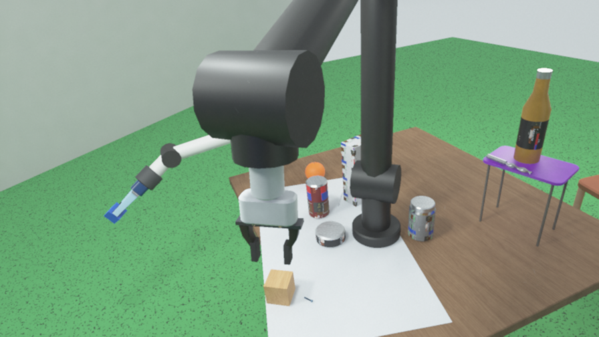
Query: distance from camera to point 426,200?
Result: 101.9 cm.
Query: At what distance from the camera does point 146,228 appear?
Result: 237.1 cm.
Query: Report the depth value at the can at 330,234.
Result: 105.1 cm.
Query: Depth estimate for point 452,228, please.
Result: 107.9 cm.
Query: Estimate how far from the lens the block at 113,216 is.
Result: 113.3 cm.
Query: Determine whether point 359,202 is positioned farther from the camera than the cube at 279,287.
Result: Yes.
